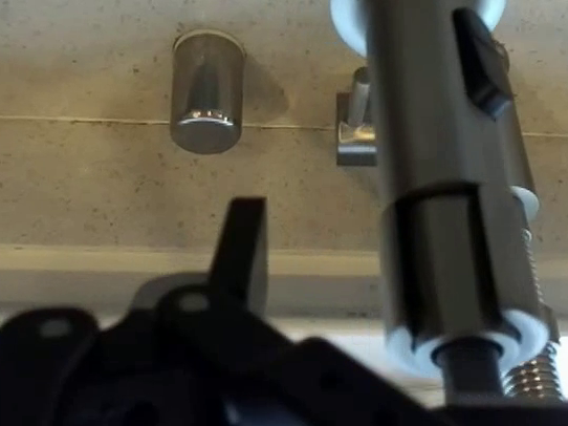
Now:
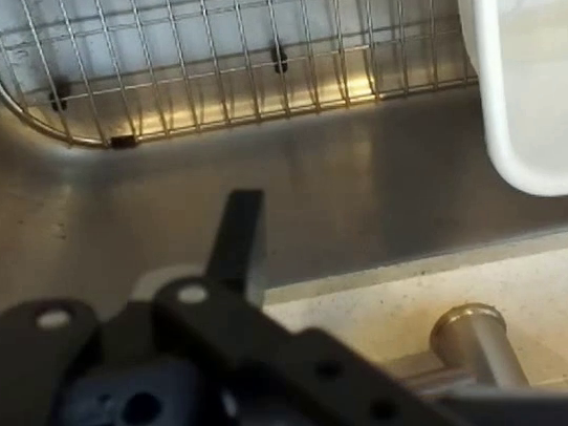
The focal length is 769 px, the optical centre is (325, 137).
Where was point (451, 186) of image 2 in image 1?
out of view
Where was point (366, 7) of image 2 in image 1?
out of view
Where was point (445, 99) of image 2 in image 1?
out of view
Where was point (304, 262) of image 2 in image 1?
out of view
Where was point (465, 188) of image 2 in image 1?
out of view
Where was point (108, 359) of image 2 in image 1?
on the gripper
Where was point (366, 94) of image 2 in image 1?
out of view
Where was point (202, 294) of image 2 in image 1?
on the gripper
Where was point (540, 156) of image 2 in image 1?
out of view
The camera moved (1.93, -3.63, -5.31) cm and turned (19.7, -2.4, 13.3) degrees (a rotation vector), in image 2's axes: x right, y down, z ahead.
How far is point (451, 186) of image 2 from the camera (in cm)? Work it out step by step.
In image 1: out of view, so can't triangulate
Depth by eye ≈ 59.1 cm
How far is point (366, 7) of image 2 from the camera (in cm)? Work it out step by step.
In image 1: out of view, so can't triangulate
Depth by eye ≈ 66.4 cm
